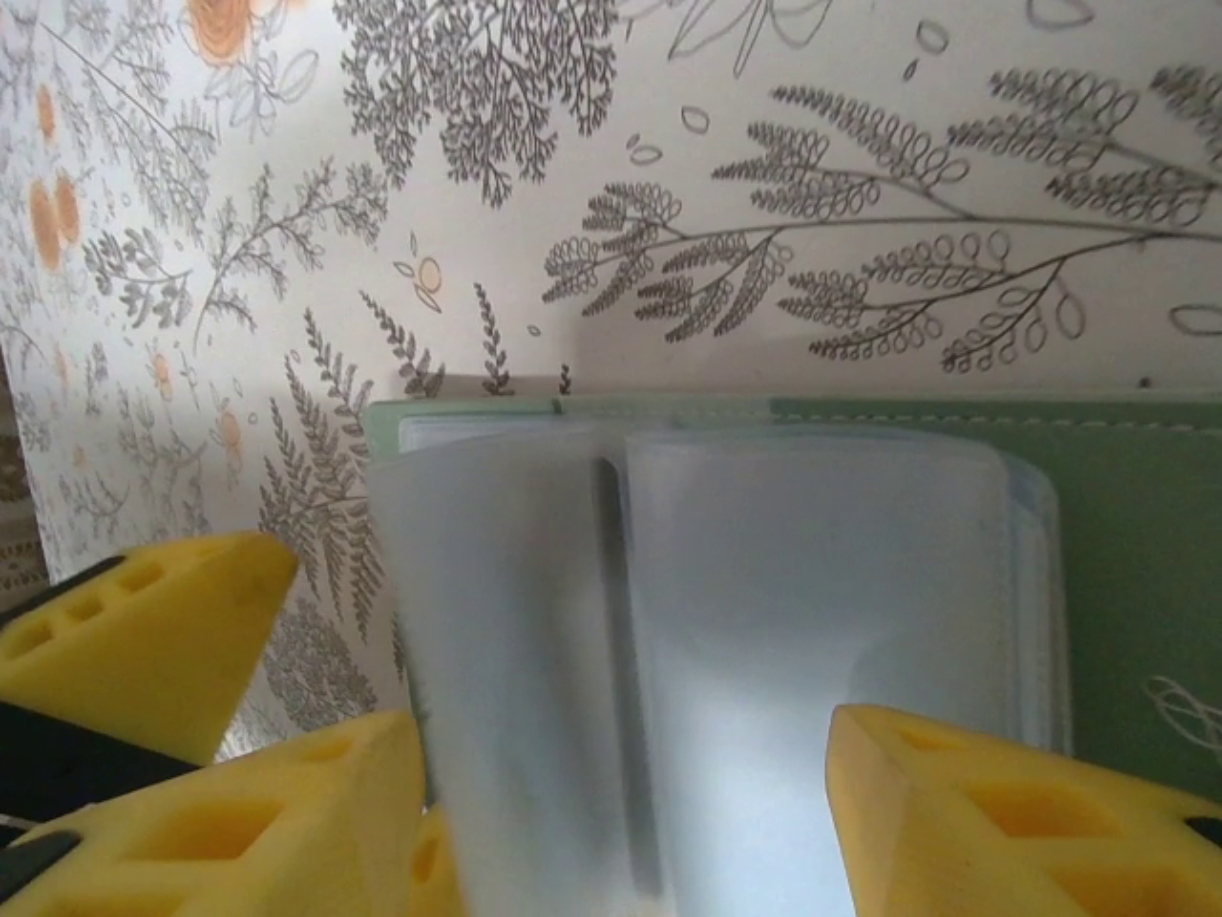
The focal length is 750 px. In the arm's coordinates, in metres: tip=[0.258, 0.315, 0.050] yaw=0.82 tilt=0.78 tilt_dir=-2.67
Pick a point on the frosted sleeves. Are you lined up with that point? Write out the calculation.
Frosted sleeves: at (764, 633)
Where the gripper would land if lowered straight down: (707, 690)
Offset right in the image ≈ 0.008 m
Offset up in the image ≈ 0.010 m
Image right, in the arm's axes = (cos(yaw), sin(yaw)) = (cos(0.82), sin(0.82)) = (0.682, 0.731)
Image up, in the arm's axes = (-sin(yaw), cos(yaw)) = (-0.731, 0.682)
Move = offset right × image right + offset up × image up = 0.008 × (0.682, 0.731) + 0.010 × (-0.731, 0.682) = (-0.002, 0.013) m
New position = tip + move = (0.258, 0.315) + (-0.002, 0.013) = (0.256, 0.328) m
Length of the move = √((-0.002)² + 0.013²) = 0.013 m
Lined up (within 0.02 m)? 0.013 < 0.02, so yes
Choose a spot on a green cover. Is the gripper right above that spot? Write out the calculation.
Green cover: at (1148, 516)
Where the gripper would land if lowered straight down: (707, 690)
Offset right in the image ≈ 0.046 m
Offset up in the image ≈ 0.030 m
Image right, in the arm's axes = (cos(yaw), sin(yaw)) = (cos(0.82), sin(0.82)) = (0.682, 0.731)
Image up, in the arm's axes = (-sin(yaw), cos(yaw)) = (-0.731, 0.682)
Move = offset right × image right + offset up × image up = 0.046 × (0.682, 0.731) + 0.030 × (-0.731, 0.682) = (0.009, 0.054) m
New position = tip + move = (0.258, 0.315) + (0.009, 0.054) = (0.267, 0.369) m
Length of the move = √(0.009² + 0.054²) = 0.055 m
Lined up (within 0.02 m)? 0.055 ≥ 0.02, so no
